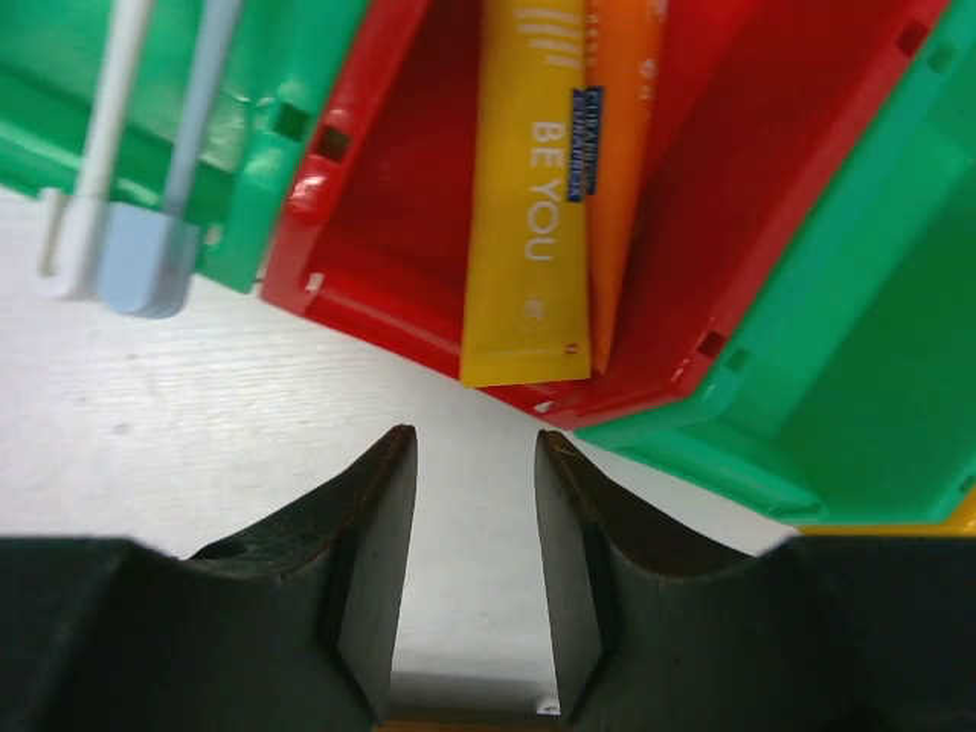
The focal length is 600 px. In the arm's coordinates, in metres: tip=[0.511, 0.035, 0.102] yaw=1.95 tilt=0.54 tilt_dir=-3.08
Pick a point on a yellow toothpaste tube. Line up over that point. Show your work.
Yellow toothpaste tube: at (526, 319)
Spot straight below the gripper: (447, 370)
Offset right in the picture: about 0.024 m
Offset up in the picture: about 0.017 m
Picture right, in the arm's axes = (cos(yaw), sin(yaw)) = (cos(1.95), sin(1.95)) = (-0.370, 0.929)
Picture up, in the arm's axes = (-sin(yaw), cos(yaw)) = (-0.929, -0.370)
Move = offset right * picture right + offset up * picture up = 0.024 * (-0.370, 0.929) + 0.017 * (-0.929, -0.370) = (-0.025, 0.016) m
New position = tip + move = (0.511, 0.035) + (-0.025, 0.016) = (0.486, 0.051) m
Length of the move = sqrt((-0.025)^2 + 0.016^2) = 0.030 m
Lined up before the move (within 0.02 m)? 0.030 >= 0.02, so no
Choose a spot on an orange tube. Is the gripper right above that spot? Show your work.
Orange tube: at (626, 29)
Spot straight below the gripper: (447, 370)
Offset right in the picture: about 0.054 m
Offset up in the picture: about 0.101 m
Picture right, in the arm's axes = (cos(yaw), sin(yaw)) = (cos(1.95), sin(1.95)) = (-0.370, 0.929)
Picture up, in the arm's axes = (-sin(yaw), cos(yaw)) = (-0.929, -0.370)
Move = offset right * picture right + offset up * picture up = 0.054 * (-0.370, 0.929) + 0.101 * (-0.929, -0.370) = (-0.114, 0.013) m
New position = tip + move = (0.511, 0.035) + (-0.114, 0.013) = (0.397, 0.048) m
Length of the move = sqrt((-0.114)^2 + 0.013^2) = 0.115 m
Lined up (within 0.02 m)? 0.115 >= 0.02, so no
